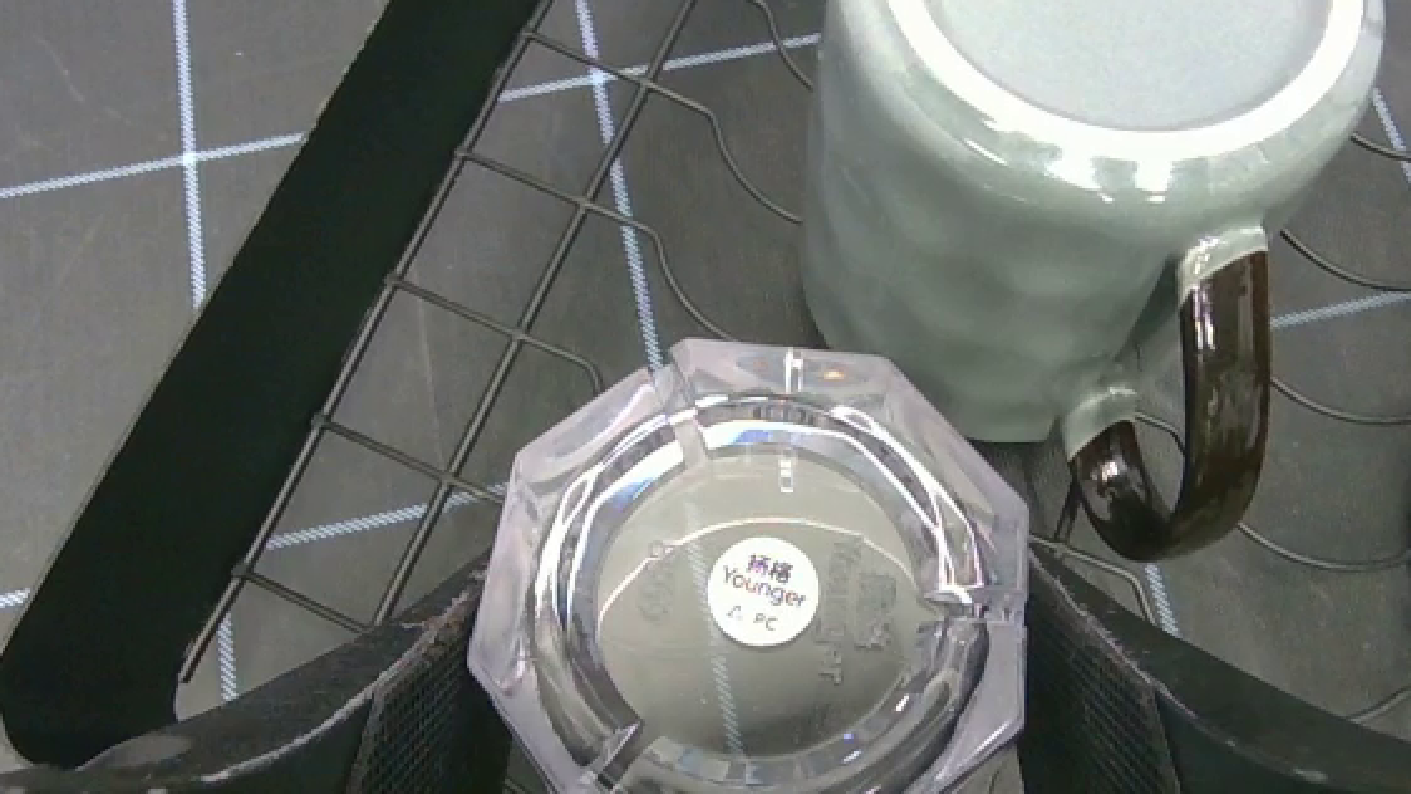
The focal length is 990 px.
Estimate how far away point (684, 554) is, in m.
0.11
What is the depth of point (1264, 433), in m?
0.15
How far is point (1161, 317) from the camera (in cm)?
15.2
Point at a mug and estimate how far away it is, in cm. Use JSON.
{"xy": [1098, 61], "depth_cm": 13.7}
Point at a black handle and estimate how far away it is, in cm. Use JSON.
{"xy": [1226, 307], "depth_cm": 14.0}
